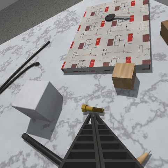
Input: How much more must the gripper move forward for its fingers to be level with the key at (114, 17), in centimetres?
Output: Something like 13.7 centimetres.
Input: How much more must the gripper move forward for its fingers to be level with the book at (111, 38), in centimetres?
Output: Something like 9.6 centimetres.
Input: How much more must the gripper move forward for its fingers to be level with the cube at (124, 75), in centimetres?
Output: Something like 1.1 centimetres.
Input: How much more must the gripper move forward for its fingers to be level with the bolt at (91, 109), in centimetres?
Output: Something like 0.8 centimetres.
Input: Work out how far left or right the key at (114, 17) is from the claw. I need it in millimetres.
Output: About 48 millimetres right, I think.
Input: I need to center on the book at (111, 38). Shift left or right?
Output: Right.
